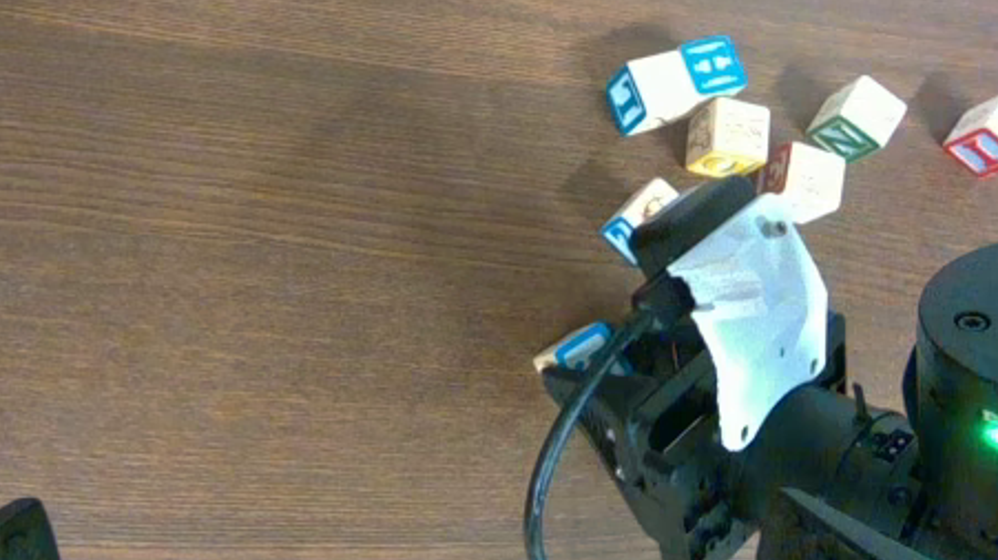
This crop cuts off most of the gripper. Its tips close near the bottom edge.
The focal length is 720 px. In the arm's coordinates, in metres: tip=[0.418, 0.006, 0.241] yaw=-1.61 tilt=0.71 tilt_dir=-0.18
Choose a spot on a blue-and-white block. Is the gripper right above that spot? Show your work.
Blue-and-white block: pixel (664, 83)
Spot straight below the gripper: (344, 479)
Gap right in the image ≈ 0.157 m
Gap up in the image ≈ 0.200 m
Image right, in the arm's axes = (cos(yaw), sin(yaw)) = (cos(-1.61), sin(-1.61)) = (-0.039, -0.999)
Image up, in the arm's axes = (-sin(yaw), cos(yaw)) = (0.999, -0.039)
Move = gap right · image right + gap up · image up = 0.157 · (-0.039, -0.999) + 0.200 · (0.999, -0.039) = (0.194, -0.165) m
Goal = tip + move = (0.418, 0.006) + (0.194, -0.165) = (0.612, -0.159) m
Distance to move = √(0.194² + (-0.165)²) = 0.255 m
Lined up (within 0.02 m)? 0.255 ≥ 0.02, so no
